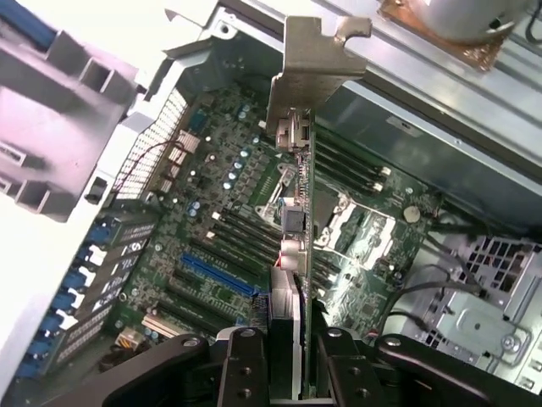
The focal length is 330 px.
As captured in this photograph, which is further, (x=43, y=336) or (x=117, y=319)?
(x=117, y=319)

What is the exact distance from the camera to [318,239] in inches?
15.19

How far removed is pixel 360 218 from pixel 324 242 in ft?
0.17

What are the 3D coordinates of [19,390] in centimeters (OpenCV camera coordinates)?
(-19.7, 14.4, 26.0)

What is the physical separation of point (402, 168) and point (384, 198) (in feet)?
0.13

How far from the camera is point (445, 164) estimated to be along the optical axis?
0.952 ft

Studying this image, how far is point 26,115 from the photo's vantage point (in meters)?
0.39

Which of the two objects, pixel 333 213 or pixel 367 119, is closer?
pixel 367 119

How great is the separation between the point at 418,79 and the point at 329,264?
0.830 ft

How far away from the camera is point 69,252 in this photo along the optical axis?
0.23 m

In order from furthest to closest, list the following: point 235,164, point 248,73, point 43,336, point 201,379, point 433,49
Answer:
point 433,49, point 235,164, point 248,73, point 43,336, point 201,379

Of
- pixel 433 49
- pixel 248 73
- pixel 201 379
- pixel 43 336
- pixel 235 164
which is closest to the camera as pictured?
pixel 201 379

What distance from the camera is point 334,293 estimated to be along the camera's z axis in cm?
38.8

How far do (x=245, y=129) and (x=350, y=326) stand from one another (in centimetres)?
26.0

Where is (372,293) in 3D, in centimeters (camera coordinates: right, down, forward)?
(12.0, 10.1, 39.0)

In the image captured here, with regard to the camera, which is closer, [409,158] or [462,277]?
[409,158]

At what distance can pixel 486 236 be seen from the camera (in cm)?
38.8

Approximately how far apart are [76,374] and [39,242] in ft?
0.58

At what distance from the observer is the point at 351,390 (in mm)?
74

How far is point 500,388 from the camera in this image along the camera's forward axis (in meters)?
0.08

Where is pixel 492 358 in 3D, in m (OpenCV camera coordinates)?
(0.213, 0.145, 0.317)

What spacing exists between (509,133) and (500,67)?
84 millimetres

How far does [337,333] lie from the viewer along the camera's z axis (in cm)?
10.8
